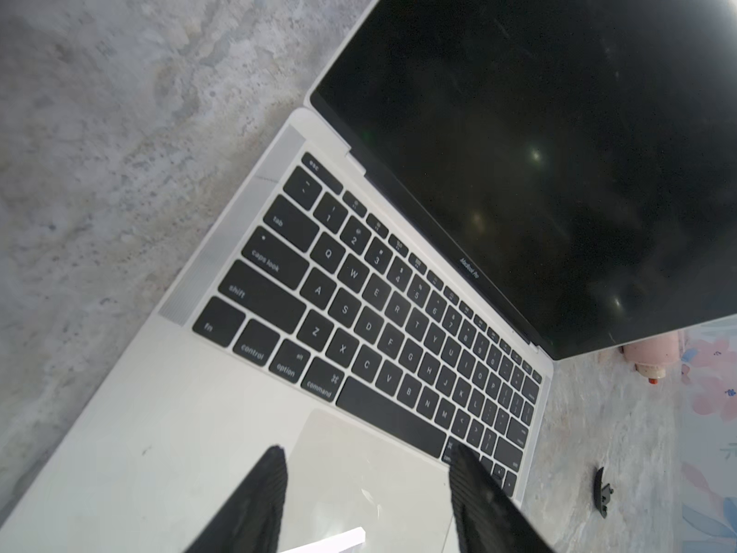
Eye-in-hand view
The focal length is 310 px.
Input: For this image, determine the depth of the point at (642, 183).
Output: 16.4 cm
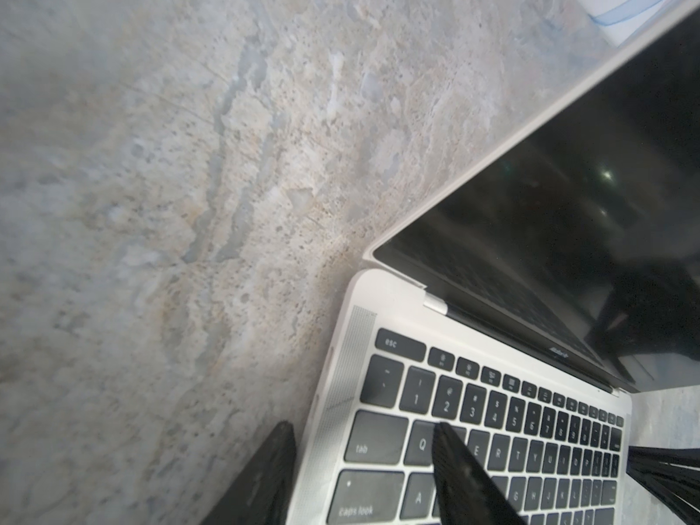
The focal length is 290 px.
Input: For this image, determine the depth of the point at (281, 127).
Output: 9.9 cm
